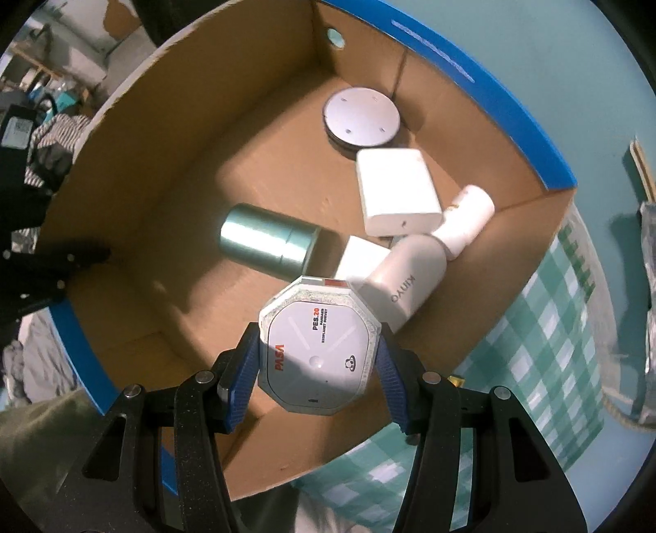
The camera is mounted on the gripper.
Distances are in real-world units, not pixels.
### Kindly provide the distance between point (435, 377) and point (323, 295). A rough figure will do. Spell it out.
Five centimetres

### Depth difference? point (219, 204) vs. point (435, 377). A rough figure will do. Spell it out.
Thirteen centimetres

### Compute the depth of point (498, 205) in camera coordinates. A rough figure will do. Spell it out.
Sixteen centimetres

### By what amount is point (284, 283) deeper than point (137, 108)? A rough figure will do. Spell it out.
Nine centimetres

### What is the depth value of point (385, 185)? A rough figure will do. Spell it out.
Sixteen centimetres

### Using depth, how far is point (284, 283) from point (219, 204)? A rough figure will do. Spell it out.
Nine centimetres

